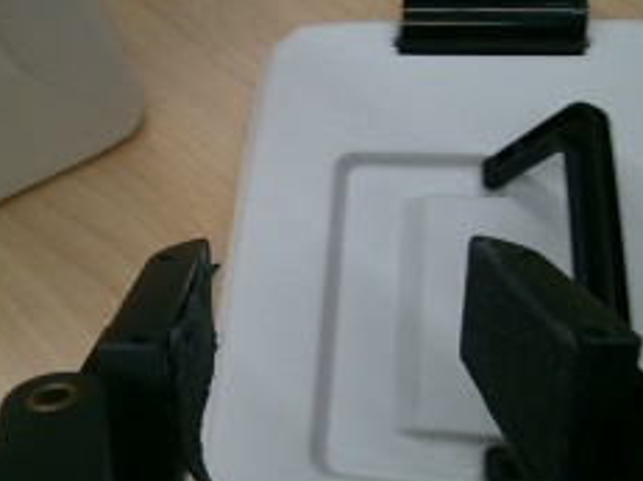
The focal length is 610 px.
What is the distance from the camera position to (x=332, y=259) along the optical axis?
0.696ft

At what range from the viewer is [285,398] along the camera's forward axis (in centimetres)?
19.5

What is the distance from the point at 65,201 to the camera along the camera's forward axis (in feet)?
0.832

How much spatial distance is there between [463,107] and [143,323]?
0.180m

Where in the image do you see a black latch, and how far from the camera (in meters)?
[494, 4], 0.231 meters

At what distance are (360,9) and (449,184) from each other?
4.20 inches

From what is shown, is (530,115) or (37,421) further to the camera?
(530,115)

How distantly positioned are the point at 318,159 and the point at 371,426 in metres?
0.097

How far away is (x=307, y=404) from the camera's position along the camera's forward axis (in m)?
0.194

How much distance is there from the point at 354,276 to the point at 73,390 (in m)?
0.149

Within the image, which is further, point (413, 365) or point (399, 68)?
point (399, 68)

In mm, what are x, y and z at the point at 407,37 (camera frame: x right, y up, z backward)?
(33, 79, -238)

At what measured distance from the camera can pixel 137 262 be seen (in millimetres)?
241

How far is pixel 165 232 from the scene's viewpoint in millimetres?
245

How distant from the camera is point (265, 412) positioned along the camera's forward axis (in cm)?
19.4

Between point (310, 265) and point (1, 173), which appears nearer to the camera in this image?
point (310, 265)

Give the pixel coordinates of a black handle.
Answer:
(572, 193)

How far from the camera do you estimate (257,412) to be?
7.63 inches

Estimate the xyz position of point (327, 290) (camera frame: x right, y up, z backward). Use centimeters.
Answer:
(0.2, -1.7, -20.8)
